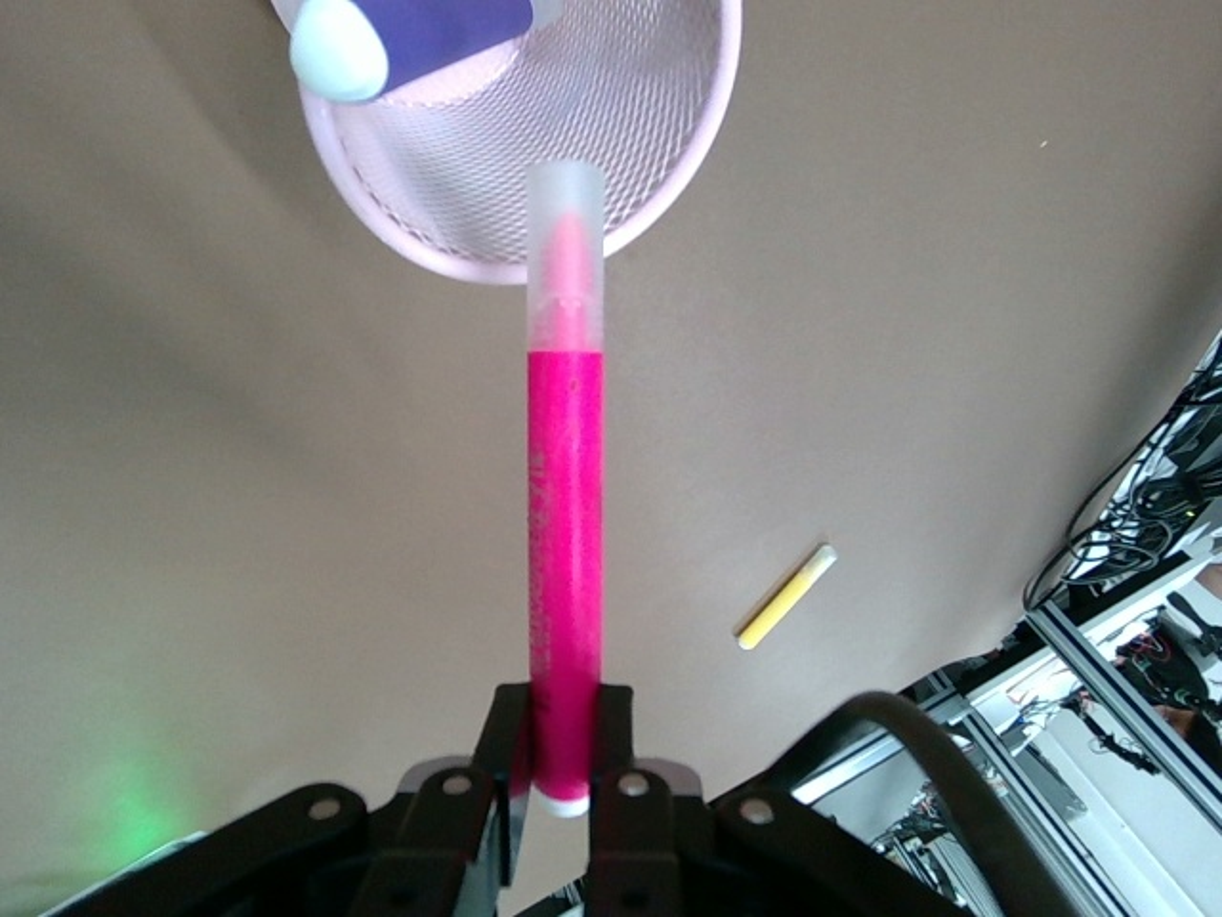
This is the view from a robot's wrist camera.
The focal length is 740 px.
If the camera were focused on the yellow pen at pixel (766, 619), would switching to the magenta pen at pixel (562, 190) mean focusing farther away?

No.

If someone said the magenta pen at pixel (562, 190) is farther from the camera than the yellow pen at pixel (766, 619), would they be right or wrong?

Wrong.

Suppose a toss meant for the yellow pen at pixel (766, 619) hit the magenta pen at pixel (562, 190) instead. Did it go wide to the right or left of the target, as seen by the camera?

Left.

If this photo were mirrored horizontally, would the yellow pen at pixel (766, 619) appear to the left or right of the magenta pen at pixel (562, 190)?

Left.

